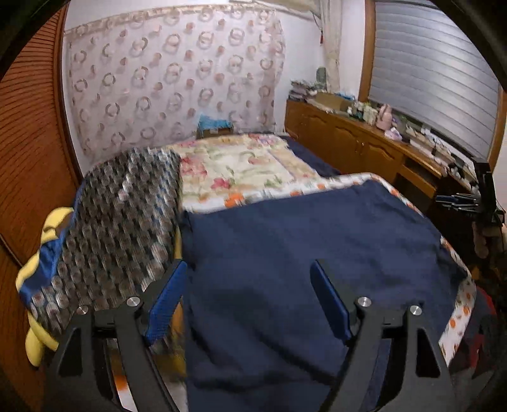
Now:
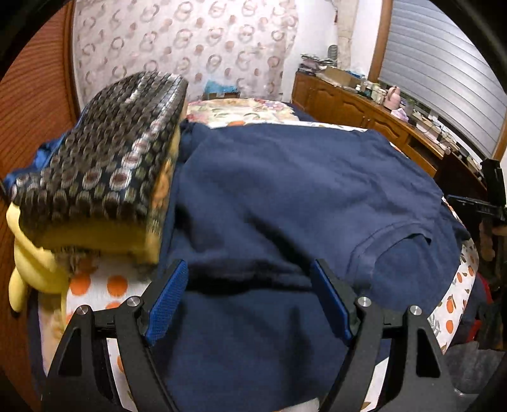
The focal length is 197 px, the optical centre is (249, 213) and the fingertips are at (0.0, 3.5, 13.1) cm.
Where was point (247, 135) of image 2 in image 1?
[246, 220]
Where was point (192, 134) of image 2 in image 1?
[193, 234]
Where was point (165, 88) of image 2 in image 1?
[157, 178]
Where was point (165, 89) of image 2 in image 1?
[157, 179]
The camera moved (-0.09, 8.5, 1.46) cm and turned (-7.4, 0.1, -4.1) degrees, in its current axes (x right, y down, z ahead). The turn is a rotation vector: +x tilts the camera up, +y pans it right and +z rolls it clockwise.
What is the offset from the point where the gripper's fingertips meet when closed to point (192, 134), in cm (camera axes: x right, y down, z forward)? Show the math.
In image 1: (193, 234)
Lens distortion: too large to triangulate
Depth ≈ 20.8 cm
Right of the camera ≈ -6.5 cm
Down from the camera ≈ -9.1 cm
Offset = (right, down, depth) - fingertips = (-6.5, -9.1, 20.8) - (0.0, 3.5, 13.1) = (-6.5, -12.6, 7.7) cm
Between the fingers? no
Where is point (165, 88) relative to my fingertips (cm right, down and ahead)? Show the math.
In image 1: (157, 178)
Lens distortion: too large to triangulate
Depth ≈ 20.8 cm
Right of the camera ≈ -11.3 cm
Down from the camera ≈ -16.8 cm
Offset = (right, down, depth) - fingertips = (-11.3, -16.8, 20.8) - (0.0, 3.5, 13.1) = (-11.3, -20.3, 7.7) cm
Between the fingers? no
